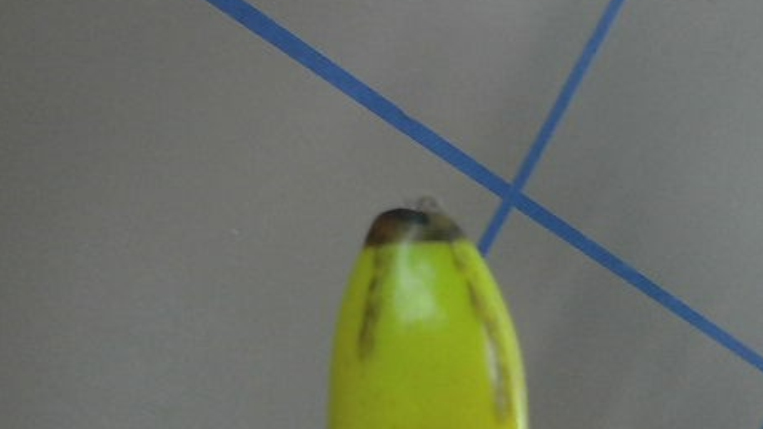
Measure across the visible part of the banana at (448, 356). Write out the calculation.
True size ≈ 3.7 cm
Edges: (333, 356), (520, 356)
Size in the image = 520 - 333 = 187 px
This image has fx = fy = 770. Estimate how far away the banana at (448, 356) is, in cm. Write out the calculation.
Distance = focal length * true size / size in the image = 770 * 3.7 / 187 = 15.2 cm
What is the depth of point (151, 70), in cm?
35.5
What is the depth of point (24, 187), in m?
0.34
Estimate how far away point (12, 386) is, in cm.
35.5
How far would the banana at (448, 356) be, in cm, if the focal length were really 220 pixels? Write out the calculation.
Distance = focal length * true size / size in the image = 220 * 3.7 / 187 = 4.4 cm
